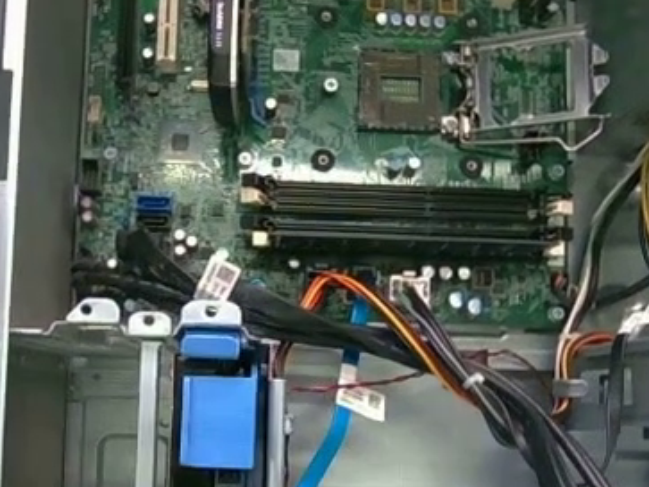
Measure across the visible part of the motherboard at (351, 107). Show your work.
Actual span ≈ 23.9 cm
Edge pixels: (86, 93), (577, 119)
Span in the image = √((577 - 86)² + (119 - 93)²) = 492 px
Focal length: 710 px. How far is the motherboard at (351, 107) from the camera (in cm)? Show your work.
Distance = focal length × actual span / span in the image = 710 × 23.9 / 492 = 34.5 cm
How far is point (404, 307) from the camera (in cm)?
31.3
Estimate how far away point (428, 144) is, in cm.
35.6
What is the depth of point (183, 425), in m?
0.202
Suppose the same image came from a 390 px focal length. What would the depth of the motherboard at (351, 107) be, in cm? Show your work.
Distance = focal length × actual span / span in the image = 390 × 23.9 / 492 = 18.9 cm
